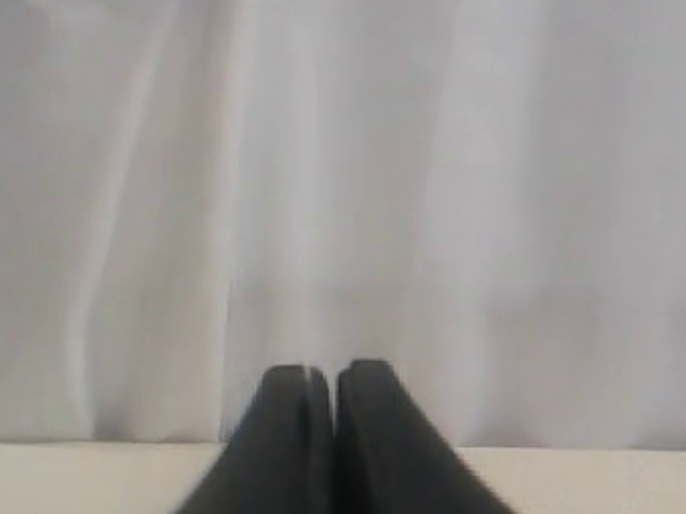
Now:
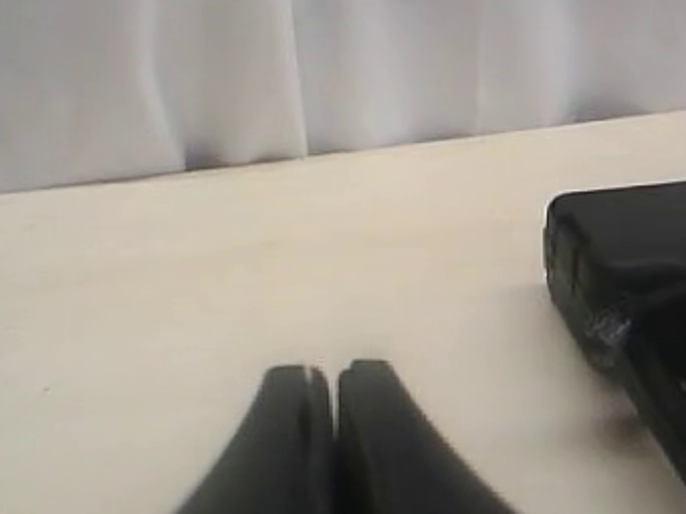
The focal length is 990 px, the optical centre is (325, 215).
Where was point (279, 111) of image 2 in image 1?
[199, 394]
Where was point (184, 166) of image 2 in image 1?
[92, 436]
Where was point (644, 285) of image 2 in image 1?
out of view
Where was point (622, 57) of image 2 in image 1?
[528, 389]
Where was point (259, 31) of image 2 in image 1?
[194, 315]
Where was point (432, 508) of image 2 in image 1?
on the gripper
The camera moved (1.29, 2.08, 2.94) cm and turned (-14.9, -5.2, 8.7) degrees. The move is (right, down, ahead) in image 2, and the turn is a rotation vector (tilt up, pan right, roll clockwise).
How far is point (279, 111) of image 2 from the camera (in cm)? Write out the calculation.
Same point in image 1: (199, 394)
Lens distortion: small
Without the rotation = (199, 394) rotated by (14.9, 5.2, -8.7) degrees = (299, 145)
Shift in y = 145 − 111 = 34 px
Pixels from centre = 145 − 215 = -70 px
Depth = (focal length × move down − pixels from centre × move ahead) / shift = (990 × 2.08 − (-70) × 2.94) / 34 = (2059.2 − (-205.8)) / 34 = 2265 / 34 = 66.6 cm
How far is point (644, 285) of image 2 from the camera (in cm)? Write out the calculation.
Same point in image 1: out of view, so can't triangulate
Depth ≈ 41.0 cm
